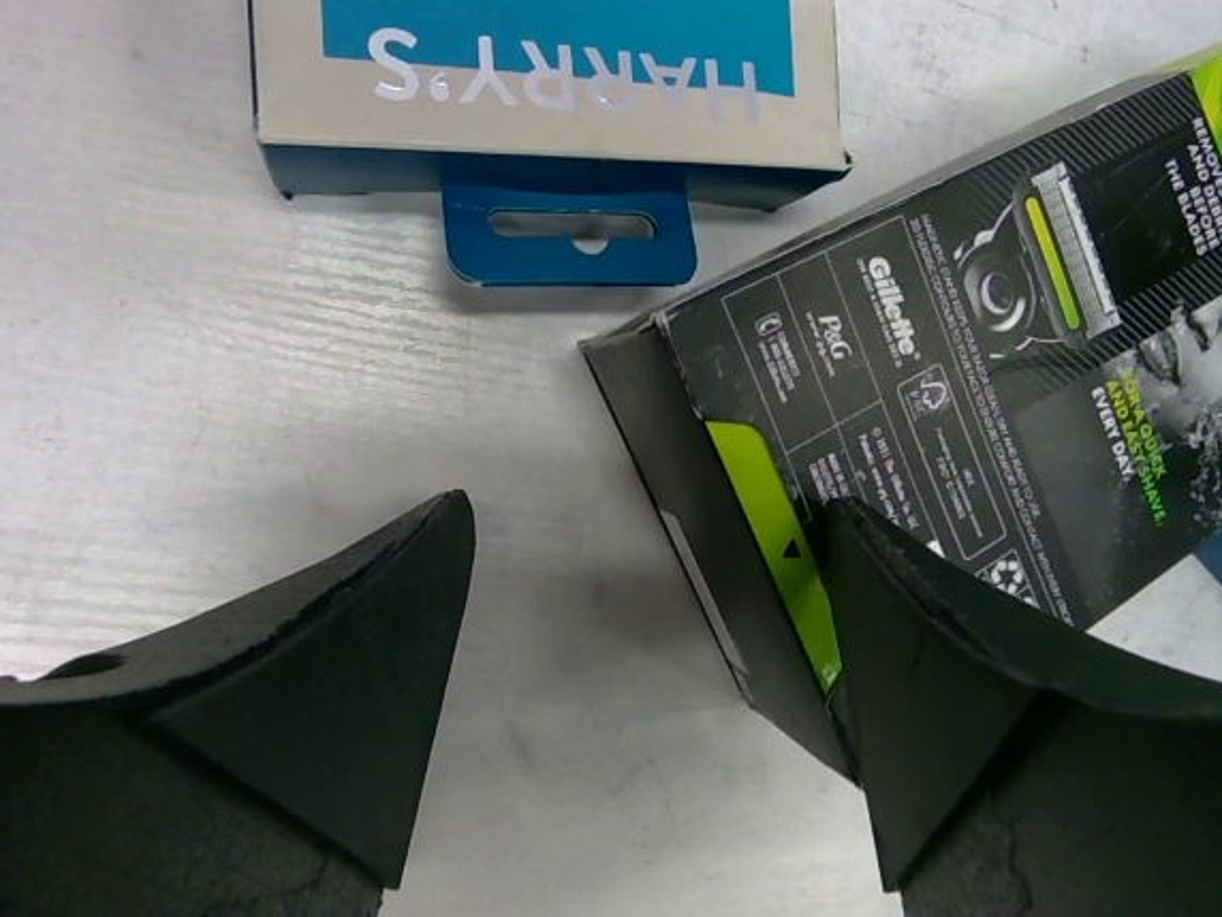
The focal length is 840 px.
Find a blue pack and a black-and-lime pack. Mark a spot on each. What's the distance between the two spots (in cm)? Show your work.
Blue pack: pixel (577, 63), depth ≈ 15.5 cm
Black-and-lime pack: pixel (1075, 345), depth ≈ 16.8 cm
Gap across the image ≈ 11.1 cm
Depth gap = 16.8 - 15.5 = 1.3 cm
Distance = √(gap across the image² + depth gap²) = √(11.1² + 1.3²) = 11.2 cm
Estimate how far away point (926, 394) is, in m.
0.15
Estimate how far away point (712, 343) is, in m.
0.14
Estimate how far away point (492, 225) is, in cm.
16.9
